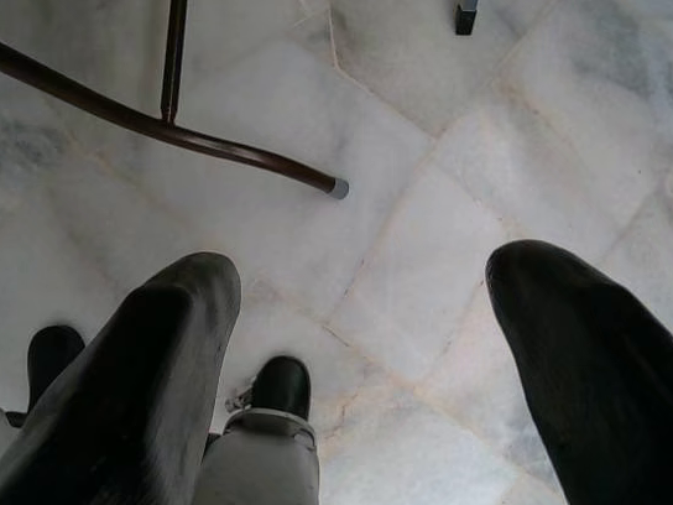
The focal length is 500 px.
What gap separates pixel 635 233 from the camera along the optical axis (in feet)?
2.273

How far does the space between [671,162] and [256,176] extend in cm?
58.5

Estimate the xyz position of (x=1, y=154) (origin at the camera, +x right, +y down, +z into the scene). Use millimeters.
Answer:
(-447, -131, 658)

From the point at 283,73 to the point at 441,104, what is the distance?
0.729ft

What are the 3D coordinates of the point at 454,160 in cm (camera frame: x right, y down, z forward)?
(16.2, -12.7, 68.4)

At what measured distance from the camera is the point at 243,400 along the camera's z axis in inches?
24.95

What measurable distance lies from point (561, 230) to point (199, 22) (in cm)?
57.7

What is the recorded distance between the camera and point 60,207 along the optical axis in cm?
65.4

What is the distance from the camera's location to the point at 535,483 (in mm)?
640

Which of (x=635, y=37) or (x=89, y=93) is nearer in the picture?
(x=89, y=93)

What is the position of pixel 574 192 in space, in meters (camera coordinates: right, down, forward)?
(0.331, -0.083, 0.692)

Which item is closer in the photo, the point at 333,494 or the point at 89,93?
the point at 89,93

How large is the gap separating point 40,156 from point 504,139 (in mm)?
631

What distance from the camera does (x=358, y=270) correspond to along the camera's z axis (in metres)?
0.659

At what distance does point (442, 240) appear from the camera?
0.670 meters

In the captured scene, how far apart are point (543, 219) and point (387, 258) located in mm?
224

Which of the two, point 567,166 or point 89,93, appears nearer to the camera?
point 89,93

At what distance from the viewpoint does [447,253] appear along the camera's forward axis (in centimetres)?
66.8

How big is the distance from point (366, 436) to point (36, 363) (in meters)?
0.424

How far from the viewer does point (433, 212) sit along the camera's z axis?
0.674 meters

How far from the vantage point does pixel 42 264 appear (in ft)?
2.115
